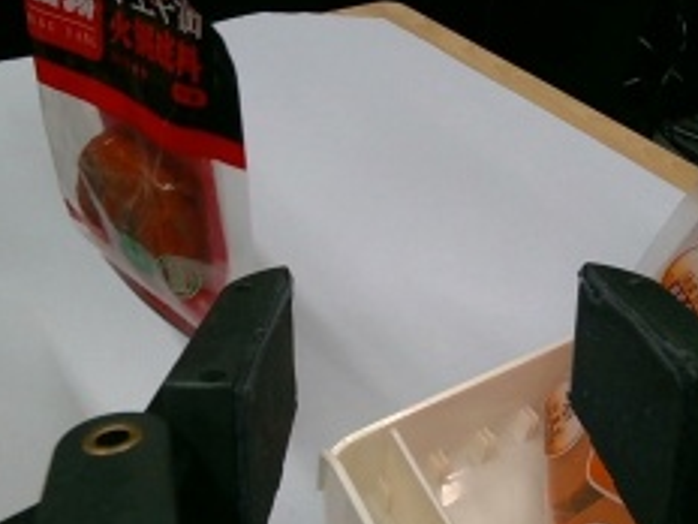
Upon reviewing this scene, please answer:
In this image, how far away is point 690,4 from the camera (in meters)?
1.773

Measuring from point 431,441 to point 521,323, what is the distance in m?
0.122

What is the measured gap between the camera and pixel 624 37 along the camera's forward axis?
1617 mm

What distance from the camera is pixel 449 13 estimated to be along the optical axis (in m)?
1.656

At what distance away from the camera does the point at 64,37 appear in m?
0.213

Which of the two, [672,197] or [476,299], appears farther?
[672,197]

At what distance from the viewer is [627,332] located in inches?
3.22

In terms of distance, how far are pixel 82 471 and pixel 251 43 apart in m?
0.608

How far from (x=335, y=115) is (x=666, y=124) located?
67.51 inches

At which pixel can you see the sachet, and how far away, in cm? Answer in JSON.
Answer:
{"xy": [139, 137], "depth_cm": 20.3}

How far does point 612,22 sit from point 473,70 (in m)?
1.207

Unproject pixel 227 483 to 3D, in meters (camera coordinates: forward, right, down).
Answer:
(0.072, -0.013, 0.024)

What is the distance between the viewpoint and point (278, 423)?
8.7cm

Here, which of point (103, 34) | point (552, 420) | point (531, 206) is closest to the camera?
point (103, 34)

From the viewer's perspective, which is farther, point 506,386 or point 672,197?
point 672,197

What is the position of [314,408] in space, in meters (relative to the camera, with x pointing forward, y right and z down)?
(0.317, -0.016, 0.071)

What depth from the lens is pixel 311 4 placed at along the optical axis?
1.534 meters

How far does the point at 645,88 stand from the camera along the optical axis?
179.7 centimetres
